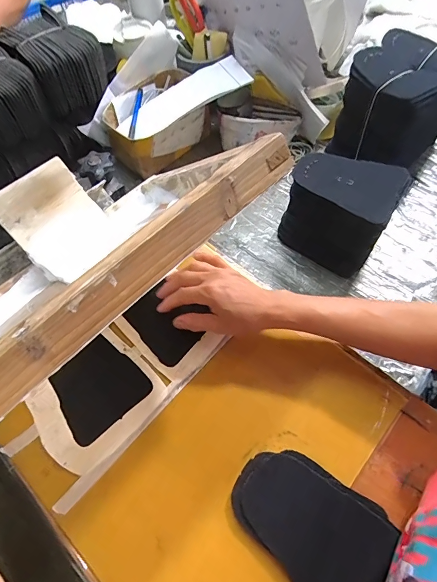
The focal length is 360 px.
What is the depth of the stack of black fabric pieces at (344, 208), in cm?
52.5
